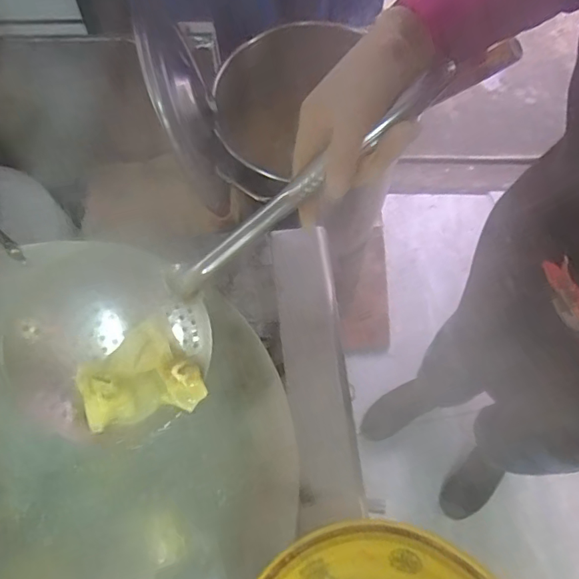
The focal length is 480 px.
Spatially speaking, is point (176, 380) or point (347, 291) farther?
point (347, 291)

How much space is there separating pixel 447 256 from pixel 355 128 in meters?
1.07

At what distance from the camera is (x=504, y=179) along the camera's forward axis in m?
1.45

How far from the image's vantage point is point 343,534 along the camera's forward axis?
0.984ft

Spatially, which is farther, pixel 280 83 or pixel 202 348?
pixel 280 83

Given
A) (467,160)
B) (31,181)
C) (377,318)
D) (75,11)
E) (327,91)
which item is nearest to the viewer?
(327,91)

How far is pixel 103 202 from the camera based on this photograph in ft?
3.42

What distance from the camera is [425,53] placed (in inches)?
14.02

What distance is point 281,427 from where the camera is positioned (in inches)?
18.57

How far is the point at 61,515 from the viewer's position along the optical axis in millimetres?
457

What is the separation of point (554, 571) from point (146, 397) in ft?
3.41

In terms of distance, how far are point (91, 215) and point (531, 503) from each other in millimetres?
1174

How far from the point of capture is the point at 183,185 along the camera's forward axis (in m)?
1.08

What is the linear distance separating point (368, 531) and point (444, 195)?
1.27 m

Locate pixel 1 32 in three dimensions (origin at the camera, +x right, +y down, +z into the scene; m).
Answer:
(-0.528, -0.470, 0.879)

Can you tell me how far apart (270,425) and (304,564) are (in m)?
0.18

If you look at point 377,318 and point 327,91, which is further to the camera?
point 377,318

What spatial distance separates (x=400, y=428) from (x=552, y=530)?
382 millimetres

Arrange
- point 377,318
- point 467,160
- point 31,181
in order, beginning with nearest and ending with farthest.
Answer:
point 31,181 < point 377,318 < point 467,160

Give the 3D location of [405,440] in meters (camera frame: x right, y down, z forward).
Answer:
(0.284, 0.368, 1.183)

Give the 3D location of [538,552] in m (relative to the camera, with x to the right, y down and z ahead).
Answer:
(0.542, 0.572, 1.056)

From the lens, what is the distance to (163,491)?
472 millimetres

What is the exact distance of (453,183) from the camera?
1.46 metres
